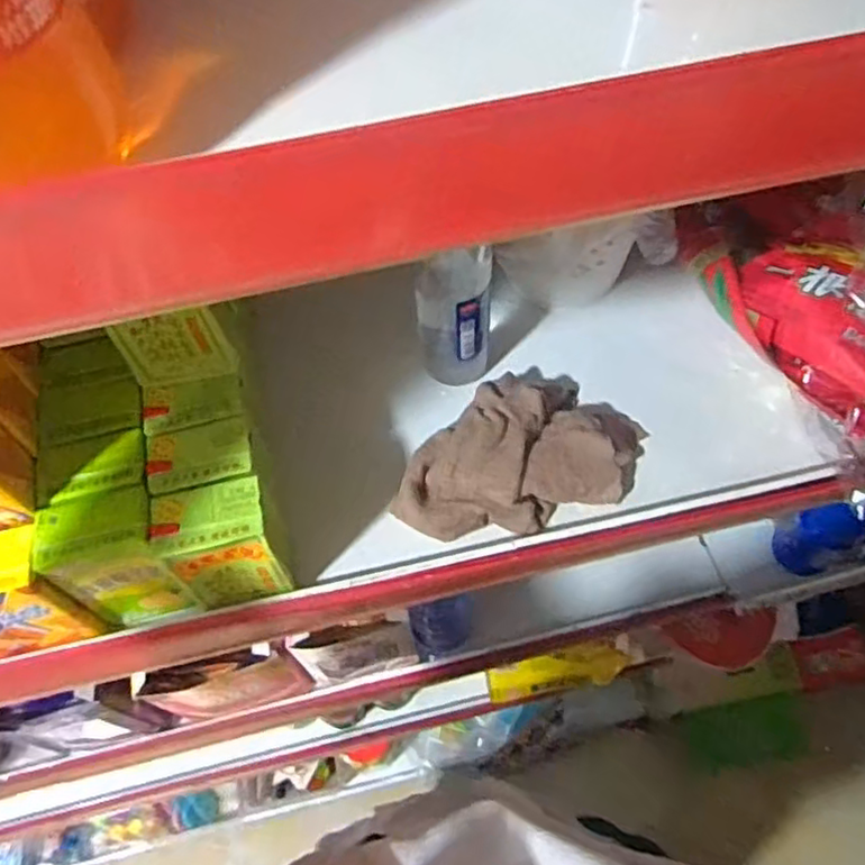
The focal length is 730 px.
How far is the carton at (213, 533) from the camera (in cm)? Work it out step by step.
Edge pixels: (150, 547), (277, 517)
True span: about 8.3 cm
Apparent span = sqrt((277 - 150)^2 + (547 - 517)^2) = 130 px
Distance = focal length * true span / apparent span = 730 * 8.3 / 130 = 46.6 cm
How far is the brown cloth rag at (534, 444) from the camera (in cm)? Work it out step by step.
Edge pixels: (411, 456), (642, 454)
True span: about 16.5 cm
Apparent span = sqrt((642 - 411)^2 + (456 - 454)^2) = 231 px
Distance = focal length * true span / apparent span = 730 * 16.5 / 231 = 52.1 cm
